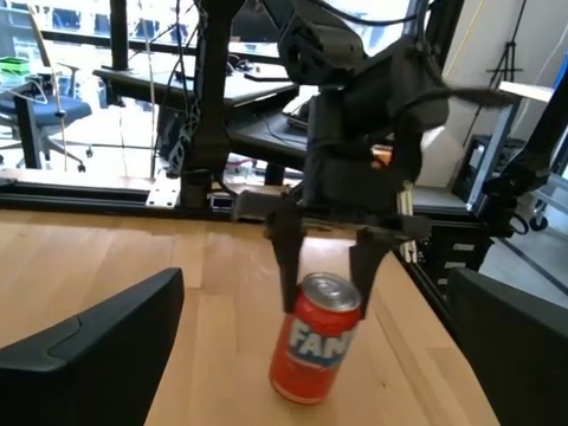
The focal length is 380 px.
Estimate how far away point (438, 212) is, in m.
0.792
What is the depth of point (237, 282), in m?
0.541
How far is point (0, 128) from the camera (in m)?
3.078
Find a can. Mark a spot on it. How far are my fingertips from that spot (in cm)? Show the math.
Where the fingertips would meet: pixel (310, 284), depth ≈ 11.0 cm
Can: pixel (316, 333), depth ≈ 33.1 cm
Ahead = object depth − fingertip depth = 33.1 − 11.0 = 22.1 cm
Right of the fingertips ≈ 2.6 cm
Down from the fingertips ≈ 8.1 cm
Straight-line distance = √(ahead² + right² + down²) = √(22.1² + 2.6² + 8.1²) = 23.7 cm
